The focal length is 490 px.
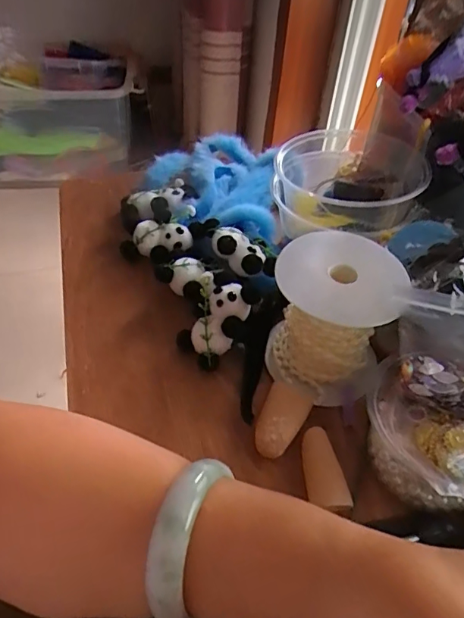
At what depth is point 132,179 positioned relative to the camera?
1.485ft

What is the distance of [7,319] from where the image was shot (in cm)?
147.1

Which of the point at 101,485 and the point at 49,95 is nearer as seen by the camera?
the point at 101,485

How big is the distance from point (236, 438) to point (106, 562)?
0.379ft

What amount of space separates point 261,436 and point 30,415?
130mm

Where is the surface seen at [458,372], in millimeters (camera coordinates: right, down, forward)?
(127, 36, 276)

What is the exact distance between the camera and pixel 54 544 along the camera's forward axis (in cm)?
21.7

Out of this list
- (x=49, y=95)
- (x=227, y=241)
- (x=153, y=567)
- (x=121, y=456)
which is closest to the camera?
(x=153, y=567)

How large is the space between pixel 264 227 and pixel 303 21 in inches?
32.71

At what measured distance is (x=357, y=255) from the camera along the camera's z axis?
29.6 cm

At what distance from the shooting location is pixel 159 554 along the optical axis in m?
0.20

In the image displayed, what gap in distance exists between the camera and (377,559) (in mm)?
175

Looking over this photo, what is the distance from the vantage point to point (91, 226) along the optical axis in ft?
1.39

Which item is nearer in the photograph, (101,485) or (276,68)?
(101,485)

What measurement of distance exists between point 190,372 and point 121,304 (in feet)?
0.26

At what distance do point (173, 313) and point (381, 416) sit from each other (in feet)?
0.52

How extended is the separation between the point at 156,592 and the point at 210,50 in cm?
115.2

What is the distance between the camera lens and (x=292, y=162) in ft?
1.36

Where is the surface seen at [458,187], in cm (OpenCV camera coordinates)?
(16.2, -8.7, 35.2)

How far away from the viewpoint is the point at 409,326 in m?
0.27

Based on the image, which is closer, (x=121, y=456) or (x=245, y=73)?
(x=121, y=456)

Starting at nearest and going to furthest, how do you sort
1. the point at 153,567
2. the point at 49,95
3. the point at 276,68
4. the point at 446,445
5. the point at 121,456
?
the point at 153,567
the point at 121,456
the point at 446,445
the point at 276,68
the point at 49,95

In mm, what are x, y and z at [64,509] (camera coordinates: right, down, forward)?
(-74, 88, 216)
